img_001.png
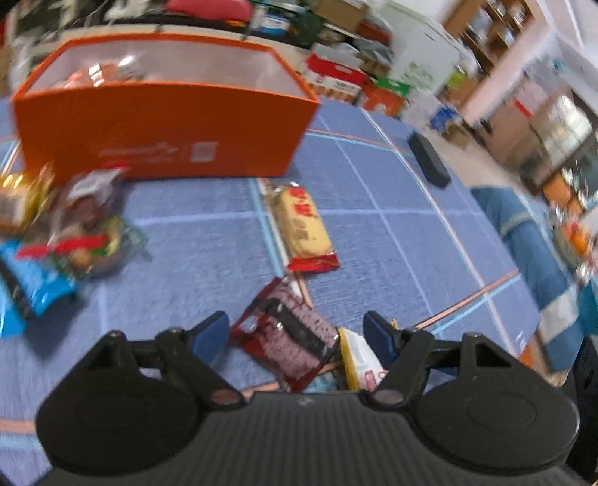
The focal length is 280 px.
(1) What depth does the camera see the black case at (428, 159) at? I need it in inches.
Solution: 20.1 inches.
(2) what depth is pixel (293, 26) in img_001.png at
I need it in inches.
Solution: 45.3 inches.
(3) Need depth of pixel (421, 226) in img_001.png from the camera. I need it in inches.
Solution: 15.4 inches.
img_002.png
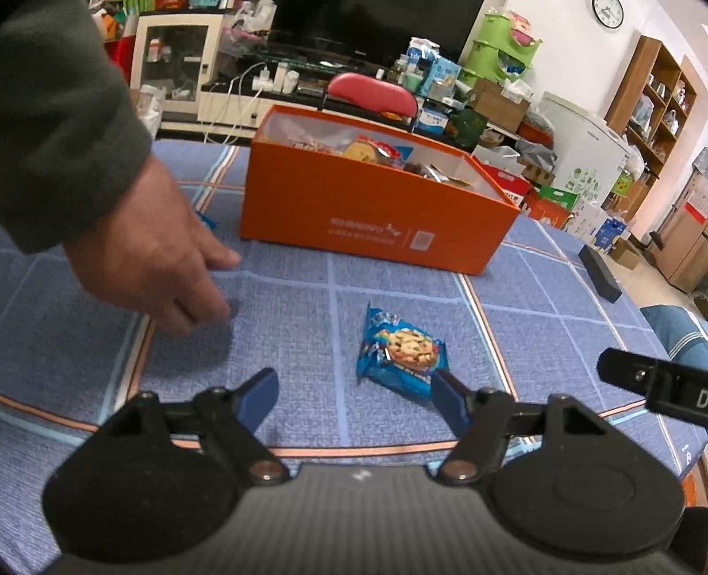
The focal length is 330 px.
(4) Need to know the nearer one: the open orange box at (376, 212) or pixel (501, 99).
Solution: The open orange box at (376, 212).
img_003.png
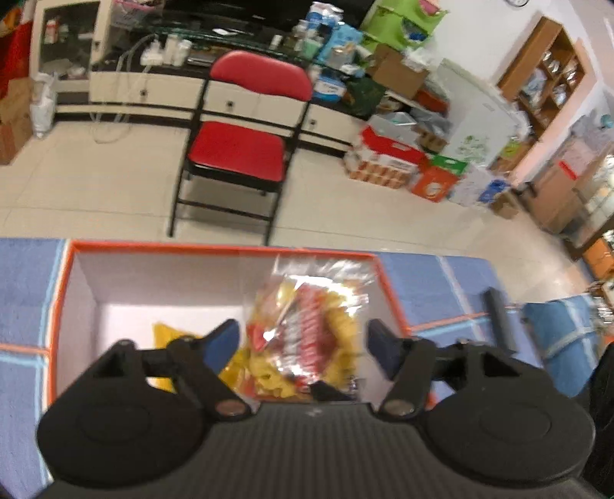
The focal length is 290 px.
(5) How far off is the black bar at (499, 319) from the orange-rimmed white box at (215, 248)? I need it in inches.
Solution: 20.7 inches.
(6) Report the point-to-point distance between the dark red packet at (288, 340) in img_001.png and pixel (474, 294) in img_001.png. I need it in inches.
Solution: 12.7 inches.
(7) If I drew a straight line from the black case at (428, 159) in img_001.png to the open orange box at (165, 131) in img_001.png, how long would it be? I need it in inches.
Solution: 19.1 inches.
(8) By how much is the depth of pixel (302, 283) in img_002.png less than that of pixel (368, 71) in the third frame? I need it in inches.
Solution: 40.0 inches.
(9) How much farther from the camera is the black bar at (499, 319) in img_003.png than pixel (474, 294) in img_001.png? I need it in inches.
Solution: 4.3 inches.
